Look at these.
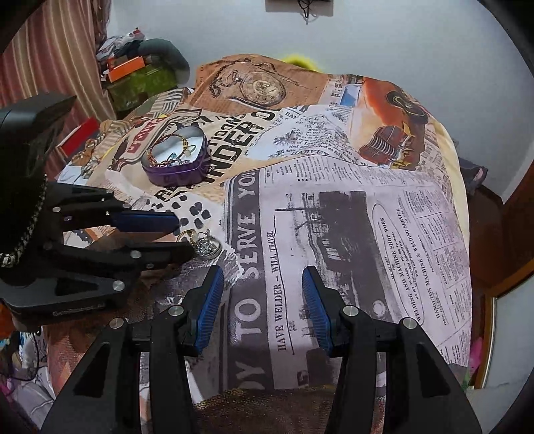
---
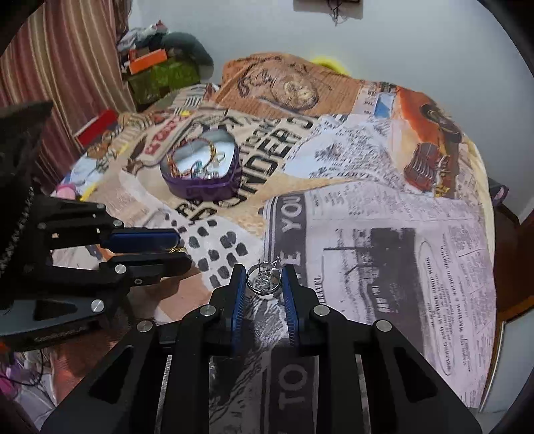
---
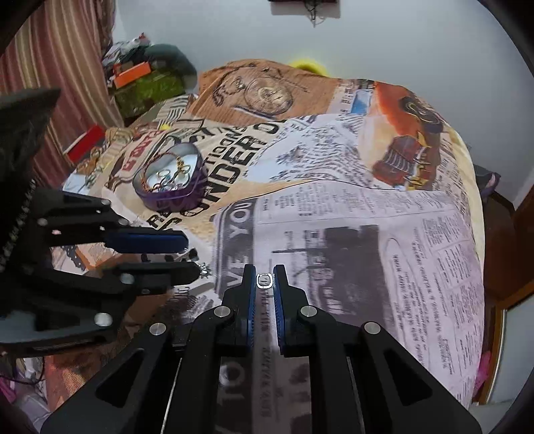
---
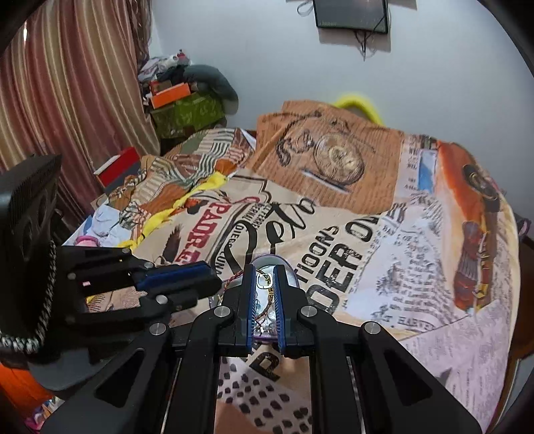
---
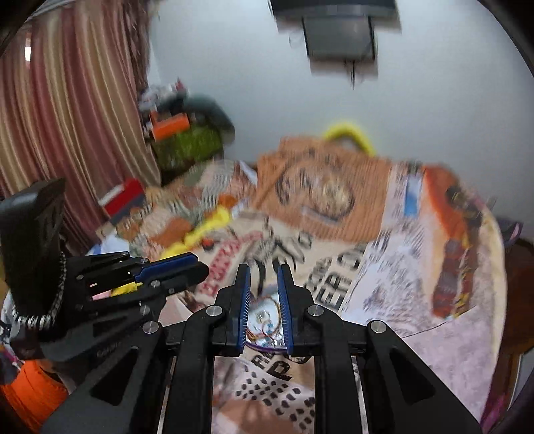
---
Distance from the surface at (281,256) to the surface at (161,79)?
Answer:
About 2.194 metres
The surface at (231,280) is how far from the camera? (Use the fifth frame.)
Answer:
About 0.339 metres
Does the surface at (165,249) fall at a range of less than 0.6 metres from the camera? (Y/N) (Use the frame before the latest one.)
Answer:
Y
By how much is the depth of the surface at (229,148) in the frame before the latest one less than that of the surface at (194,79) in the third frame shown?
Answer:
0.473 metres
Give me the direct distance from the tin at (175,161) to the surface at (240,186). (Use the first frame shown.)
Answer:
About 0.124 metres
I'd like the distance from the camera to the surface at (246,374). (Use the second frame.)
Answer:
About 0.090 metres
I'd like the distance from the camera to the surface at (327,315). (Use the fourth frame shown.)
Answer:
About 0.076 metres
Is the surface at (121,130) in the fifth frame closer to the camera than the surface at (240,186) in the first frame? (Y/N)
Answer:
N
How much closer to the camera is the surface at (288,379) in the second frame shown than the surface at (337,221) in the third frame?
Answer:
0.083 metres
